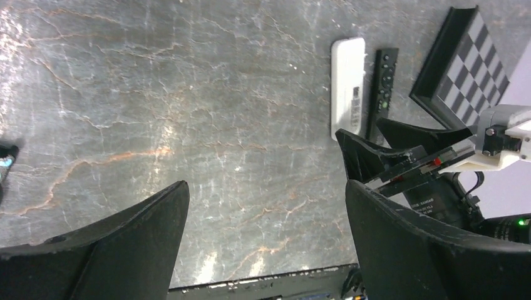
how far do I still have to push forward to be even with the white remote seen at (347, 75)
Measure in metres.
0.203 metres

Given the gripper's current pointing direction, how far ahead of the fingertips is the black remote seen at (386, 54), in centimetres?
25.2 centimetres

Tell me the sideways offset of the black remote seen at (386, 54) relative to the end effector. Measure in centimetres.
Right by 16.2 centimetres

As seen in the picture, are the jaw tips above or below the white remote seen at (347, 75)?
Below

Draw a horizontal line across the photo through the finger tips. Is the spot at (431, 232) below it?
Yes

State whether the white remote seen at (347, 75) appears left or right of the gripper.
Right

